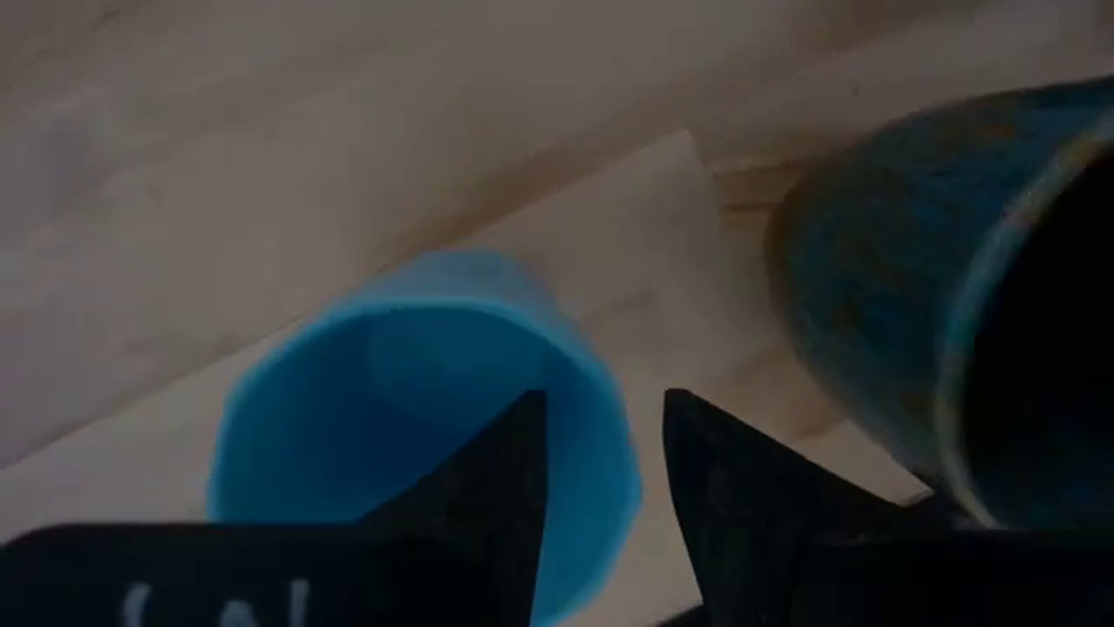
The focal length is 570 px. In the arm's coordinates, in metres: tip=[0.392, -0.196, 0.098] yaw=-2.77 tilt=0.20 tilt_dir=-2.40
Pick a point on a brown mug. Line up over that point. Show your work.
Brown mug: at (942, 298)
Spot straight below the gripper: (536, 292)
Gap right in the picture ≈ 0.065 m
Gap up in the picture ≈ 0.022 m
Picture right, in the arm's axes = (cos(yaw), sin(yaw)) = (cos(-2.77), sin(-2.77)) = (-0.932, -0.363)
Picture up, in the arm's axes = (-sin(yaw), cos(yaw)) = (0.363, -0.932)
Move = gap right · picture right + gap up · picture up = 0.065 · (-0.932, -0.363) + 0.022 · (0.363, -0.932) = (-0.053, -0.044) m
New position = tip + move = (0.392, -0.196) + (-0.053, -0.044) = (0.339, -0.240) m
Distance to move = √((-0.053)² + (-0.044)²) = 0.069 m
Lined up to begin with (within 0.02 m)? 0.069 ≥ 0.02, so no
